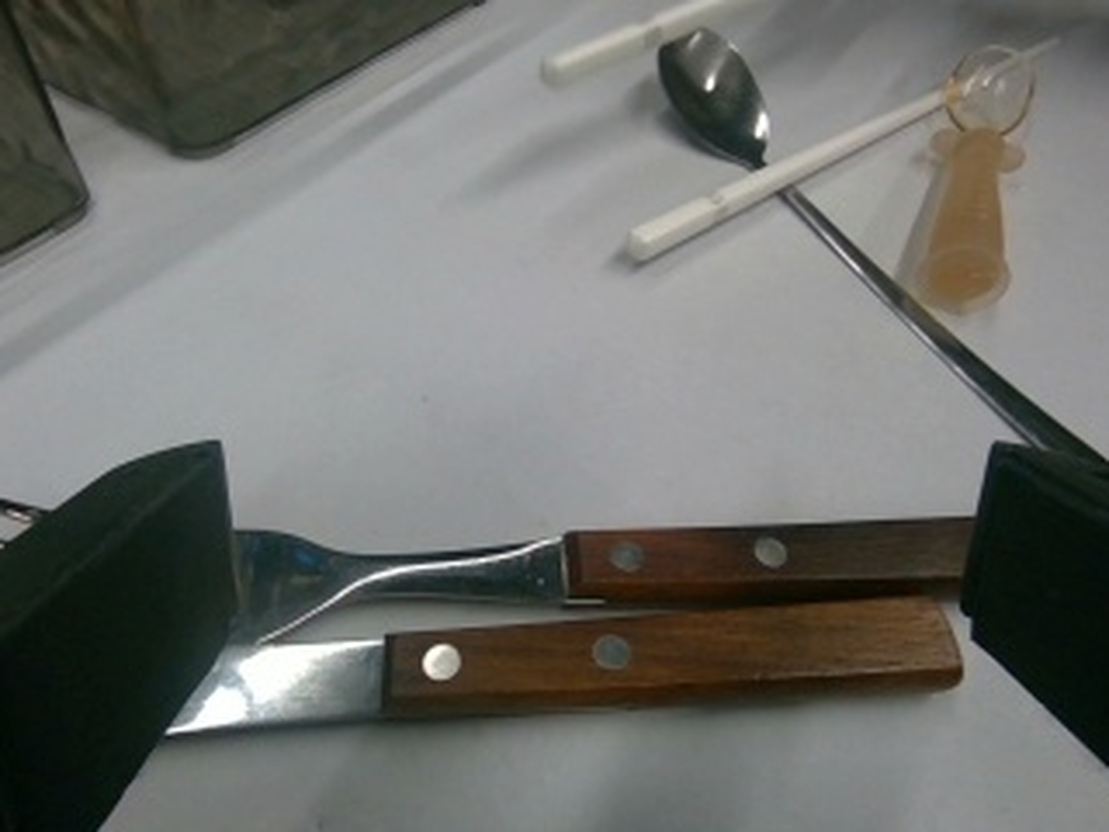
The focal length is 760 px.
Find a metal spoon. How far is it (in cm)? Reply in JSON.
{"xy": [712, 88], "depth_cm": 23.2}
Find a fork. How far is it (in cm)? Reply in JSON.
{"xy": [736, 563], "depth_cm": 13.4}
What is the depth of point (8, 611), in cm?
5.4
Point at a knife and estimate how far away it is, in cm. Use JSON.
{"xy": [840, 646], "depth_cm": 12.6}
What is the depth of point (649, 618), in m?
0.126
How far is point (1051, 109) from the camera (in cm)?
27.4
